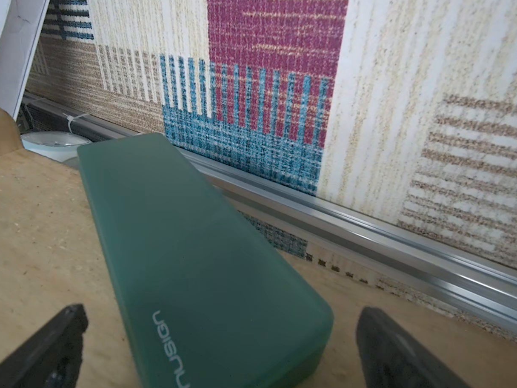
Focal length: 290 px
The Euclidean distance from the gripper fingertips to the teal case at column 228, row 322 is 0.012 m.
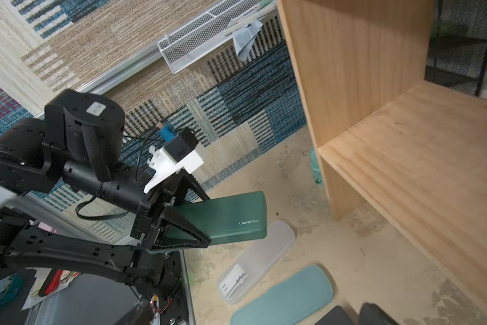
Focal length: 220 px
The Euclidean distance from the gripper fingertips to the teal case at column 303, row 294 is 0.384 m.
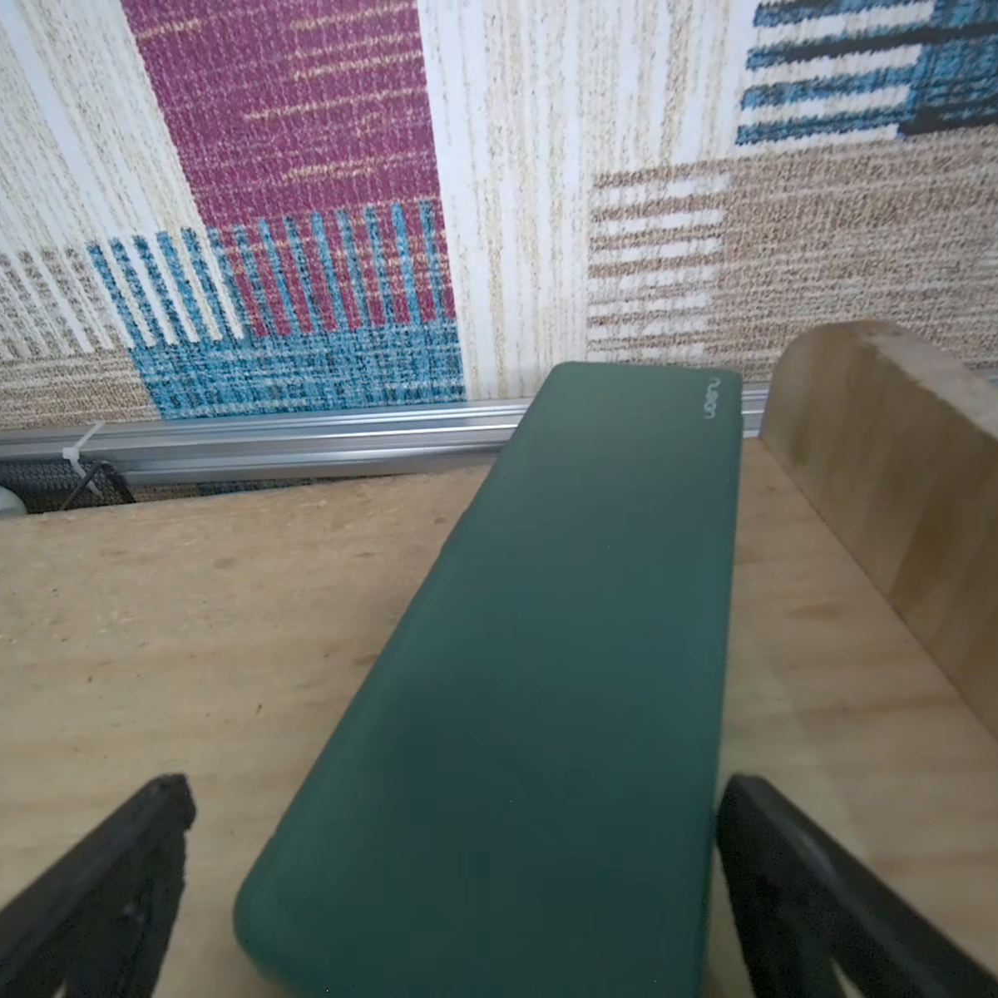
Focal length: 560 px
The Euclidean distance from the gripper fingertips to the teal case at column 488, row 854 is 0.008 m.
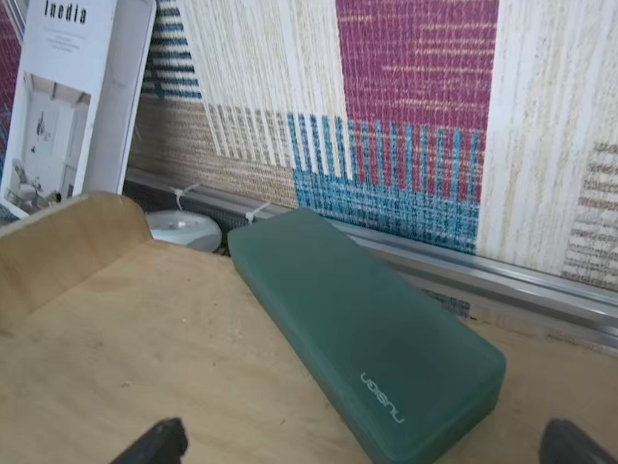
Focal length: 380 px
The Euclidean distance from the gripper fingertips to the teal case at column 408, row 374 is 0.079 m.
